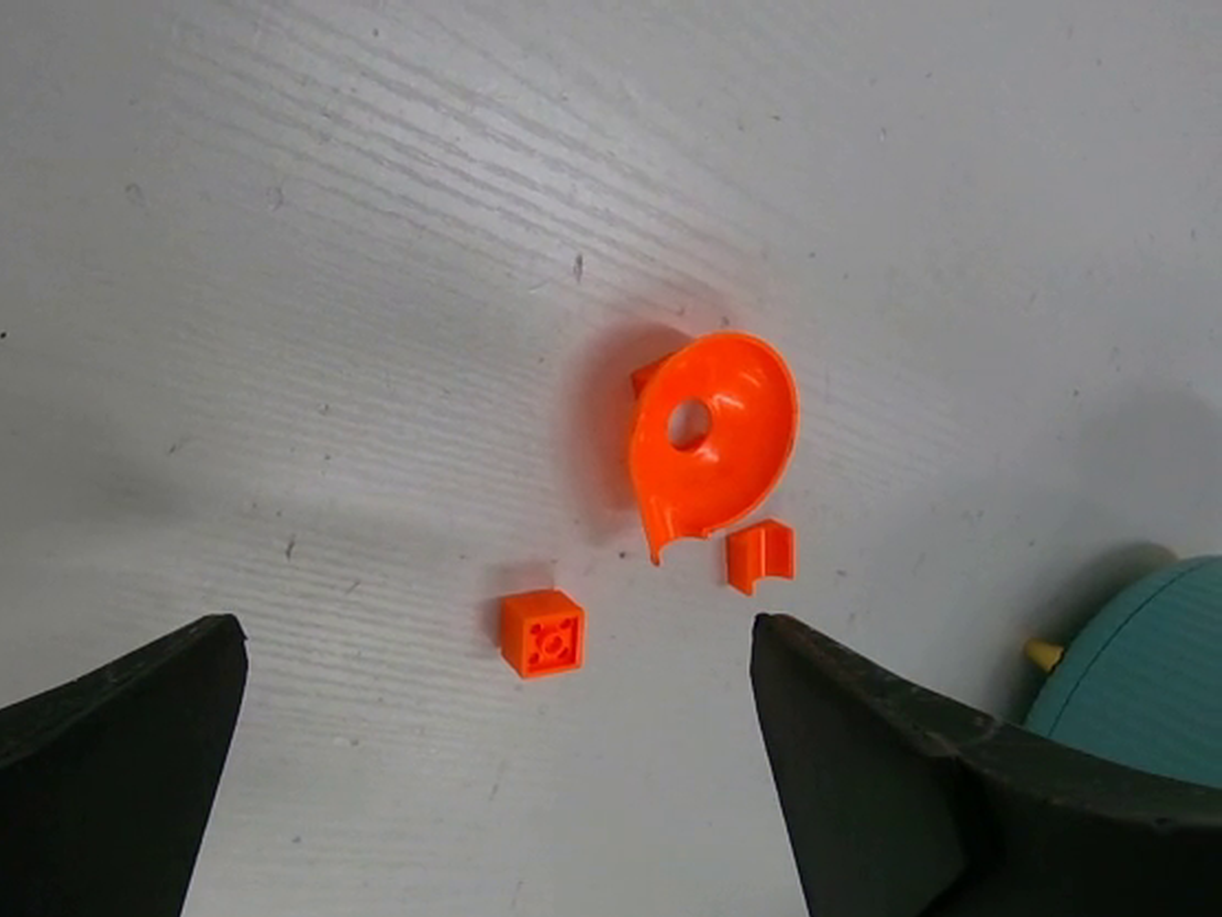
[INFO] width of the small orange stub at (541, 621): 2.0cm
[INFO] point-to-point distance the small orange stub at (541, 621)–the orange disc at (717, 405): 6.6cm
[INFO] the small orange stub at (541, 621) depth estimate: 20.1cm
